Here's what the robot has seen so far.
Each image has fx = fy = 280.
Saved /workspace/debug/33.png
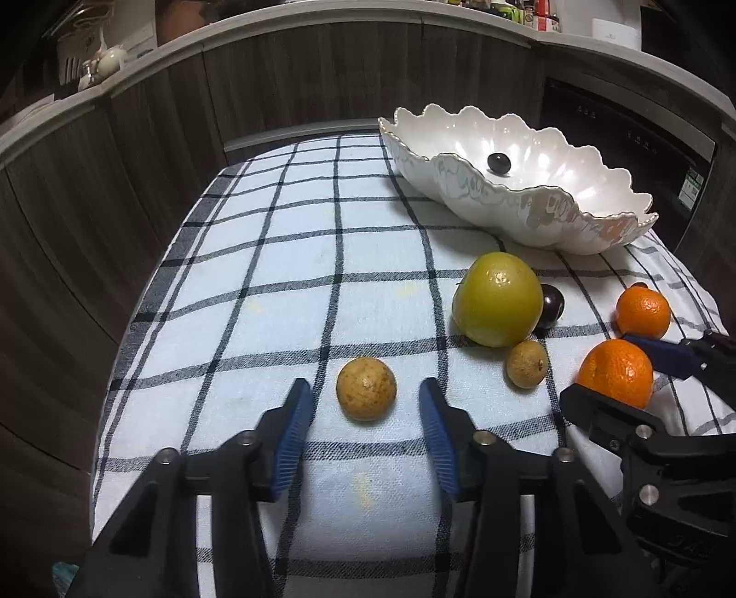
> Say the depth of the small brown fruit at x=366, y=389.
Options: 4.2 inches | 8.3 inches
4.2 inches
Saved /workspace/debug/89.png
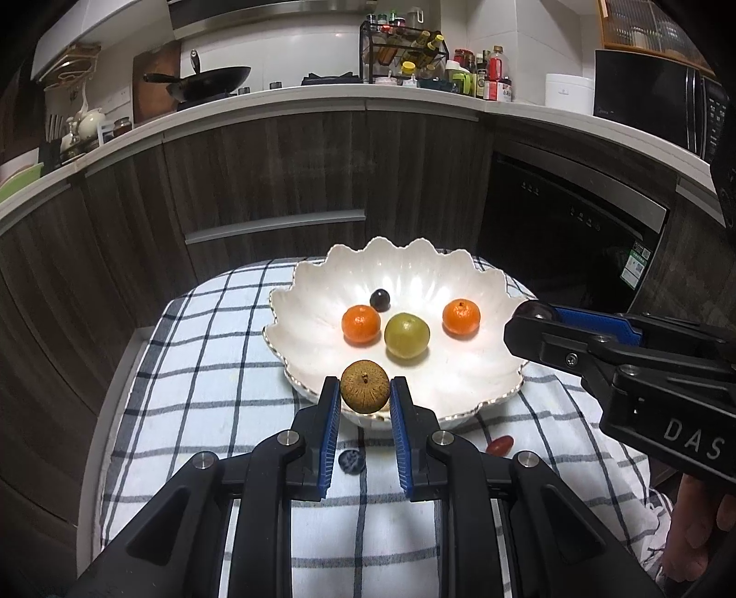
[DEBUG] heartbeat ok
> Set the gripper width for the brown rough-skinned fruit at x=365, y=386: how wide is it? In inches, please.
0.8 inches
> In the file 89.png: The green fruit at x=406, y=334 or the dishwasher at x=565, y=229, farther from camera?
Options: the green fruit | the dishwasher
the dishwasher
